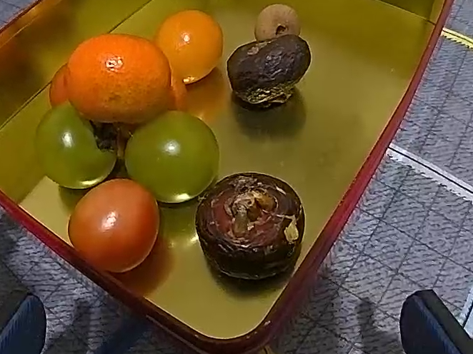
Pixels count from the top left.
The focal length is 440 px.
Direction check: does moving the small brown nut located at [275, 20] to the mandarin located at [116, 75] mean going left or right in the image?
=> left
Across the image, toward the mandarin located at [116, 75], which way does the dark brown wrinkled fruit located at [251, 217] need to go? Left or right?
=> left
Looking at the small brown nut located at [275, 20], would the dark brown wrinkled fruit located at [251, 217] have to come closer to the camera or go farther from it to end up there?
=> farther
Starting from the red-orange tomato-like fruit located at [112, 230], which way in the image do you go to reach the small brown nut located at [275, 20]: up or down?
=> up
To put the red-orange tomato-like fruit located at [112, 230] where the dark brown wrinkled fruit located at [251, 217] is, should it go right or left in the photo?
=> right
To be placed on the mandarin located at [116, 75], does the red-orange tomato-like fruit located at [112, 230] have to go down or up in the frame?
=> up
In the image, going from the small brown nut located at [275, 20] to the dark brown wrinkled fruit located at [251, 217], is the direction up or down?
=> down
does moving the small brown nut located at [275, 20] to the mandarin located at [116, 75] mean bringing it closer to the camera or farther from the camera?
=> closer
